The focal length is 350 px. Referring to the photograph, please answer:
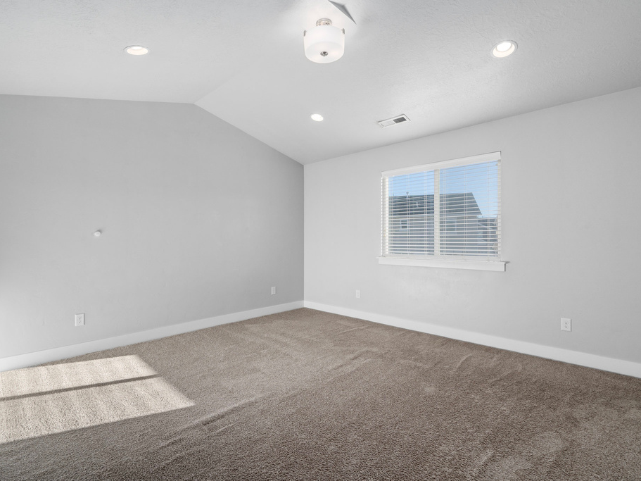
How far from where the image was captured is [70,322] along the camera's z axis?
11.5ft

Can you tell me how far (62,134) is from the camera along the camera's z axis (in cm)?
348

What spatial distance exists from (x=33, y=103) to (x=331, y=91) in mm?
2927

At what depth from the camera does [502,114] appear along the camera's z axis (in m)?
3.66

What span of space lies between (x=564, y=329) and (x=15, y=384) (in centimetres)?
494

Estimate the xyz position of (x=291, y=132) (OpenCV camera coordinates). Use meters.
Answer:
(-0.40, -1.50, 4.82)

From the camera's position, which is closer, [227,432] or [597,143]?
[227,432]

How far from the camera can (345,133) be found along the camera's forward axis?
180 inches

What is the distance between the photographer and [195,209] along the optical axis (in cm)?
452

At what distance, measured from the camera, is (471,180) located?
4.04 m

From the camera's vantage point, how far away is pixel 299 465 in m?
1.83

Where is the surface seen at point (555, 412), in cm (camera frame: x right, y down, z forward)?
(161, 118, 239)

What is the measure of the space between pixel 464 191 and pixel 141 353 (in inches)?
158

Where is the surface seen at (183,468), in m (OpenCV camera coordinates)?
(-0.71, 1.19, 1.80)

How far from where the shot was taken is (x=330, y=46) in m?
2.52

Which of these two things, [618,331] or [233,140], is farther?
[233,140]

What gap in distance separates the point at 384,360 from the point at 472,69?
278 cm

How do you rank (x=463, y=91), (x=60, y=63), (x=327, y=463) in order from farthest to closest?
1. (x=463, y=91)
2. (x=60, y=63)
3. (x=327, y=463)

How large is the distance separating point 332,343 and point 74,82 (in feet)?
12.0

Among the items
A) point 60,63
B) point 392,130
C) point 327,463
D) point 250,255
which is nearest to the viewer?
point 327,463

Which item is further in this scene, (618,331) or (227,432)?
(618,331)

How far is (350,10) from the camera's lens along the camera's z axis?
2471 millimetres

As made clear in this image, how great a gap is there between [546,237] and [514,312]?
2.74 ft
